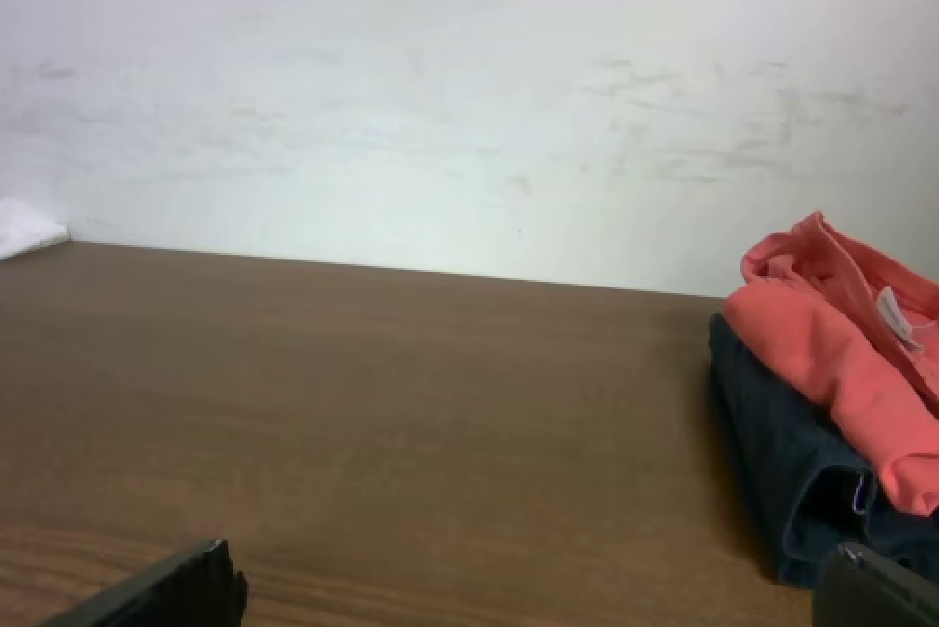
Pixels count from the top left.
Relative to my fingers, the red garment seen at (x=918, y=375) is on my right.
The forward distance from the fingertips along the gripper's pointing direction to the red garment seen at (x=918, y=375) is 8.8 inches.
